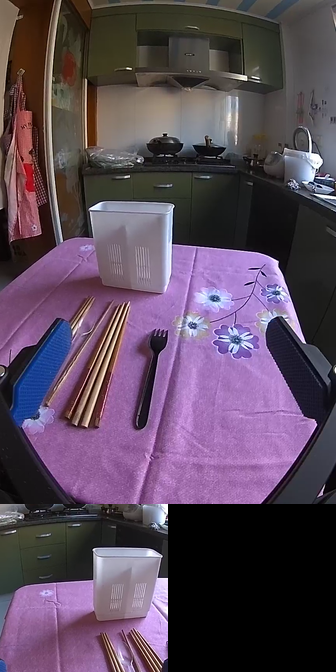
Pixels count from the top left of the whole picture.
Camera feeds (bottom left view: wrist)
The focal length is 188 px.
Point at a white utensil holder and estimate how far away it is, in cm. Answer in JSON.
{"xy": [125, 584], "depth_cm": 38.6}
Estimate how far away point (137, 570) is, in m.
0.370
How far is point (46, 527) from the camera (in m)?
1.649
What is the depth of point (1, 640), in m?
0.372
